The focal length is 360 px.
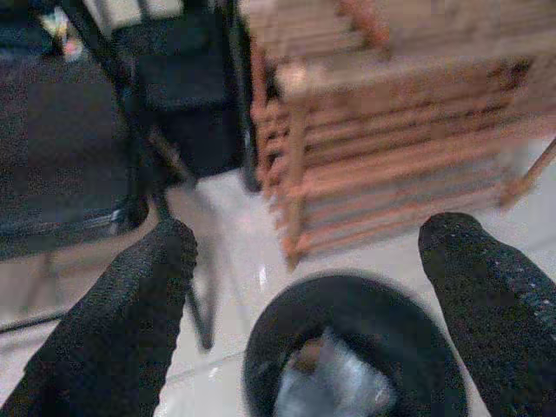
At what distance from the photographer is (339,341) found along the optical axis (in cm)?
58.3

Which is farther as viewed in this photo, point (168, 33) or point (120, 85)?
point (168, 33)

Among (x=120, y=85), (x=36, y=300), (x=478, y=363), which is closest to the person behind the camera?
(x=478, y=363)

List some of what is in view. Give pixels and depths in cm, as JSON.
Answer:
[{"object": "bin", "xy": [347, 347], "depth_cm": 58.3}]

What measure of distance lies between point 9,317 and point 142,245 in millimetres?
818

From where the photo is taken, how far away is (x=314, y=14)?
0.462m

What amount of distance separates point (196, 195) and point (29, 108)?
15.99 inches

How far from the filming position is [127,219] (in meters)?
0.405

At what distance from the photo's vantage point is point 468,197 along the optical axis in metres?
0.797

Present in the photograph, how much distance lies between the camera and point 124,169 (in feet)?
1.373

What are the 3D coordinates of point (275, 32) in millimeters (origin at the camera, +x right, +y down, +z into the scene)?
(-8, -219, 438)

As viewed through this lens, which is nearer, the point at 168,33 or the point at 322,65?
the point at 322,65

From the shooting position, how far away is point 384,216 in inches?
29.81

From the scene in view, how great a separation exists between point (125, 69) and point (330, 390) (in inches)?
20.88

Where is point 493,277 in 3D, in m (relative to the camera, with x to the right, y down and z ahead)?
(0.043, 0.014, 0.071)

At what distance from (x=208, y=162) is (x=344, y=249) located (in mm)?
377

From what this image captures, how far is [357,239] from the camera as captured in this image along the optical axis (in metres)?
0.744

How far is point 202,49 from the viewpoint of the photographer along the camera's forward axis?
82.1cm
